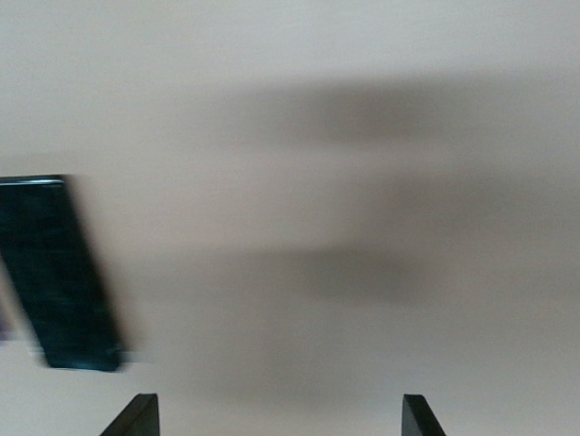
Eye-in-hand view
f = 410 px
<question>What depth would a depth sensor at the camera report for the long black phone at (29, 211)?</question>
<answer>10.7 in from the camera.</answer>
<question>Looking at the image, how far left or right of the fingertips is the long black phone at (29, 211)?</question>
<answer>Maybe 6.9 in left.</answer>
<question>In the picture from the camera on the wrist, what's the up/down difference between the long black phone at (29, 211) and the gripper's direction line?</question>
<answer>Moving 3.0 in up aligns it.</answer>
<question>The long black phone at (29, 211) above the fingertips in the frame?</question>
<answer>Yes.</answer>
